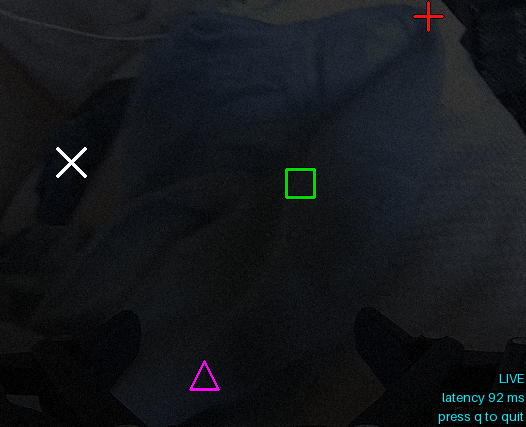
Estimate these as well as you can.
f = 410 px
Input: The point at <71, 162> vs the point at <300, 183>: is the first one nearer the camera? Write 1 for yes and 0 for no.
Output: 0
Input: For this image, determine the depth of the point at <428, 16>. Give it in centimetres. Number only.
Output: 28.3
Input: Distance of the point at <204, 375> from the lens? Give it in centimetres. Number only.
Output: 17.8
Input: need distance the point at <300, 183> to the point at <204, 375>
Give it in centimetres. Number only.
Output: 11.7
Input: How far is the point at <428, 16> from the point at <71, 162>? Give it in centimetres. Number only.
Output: 41.1
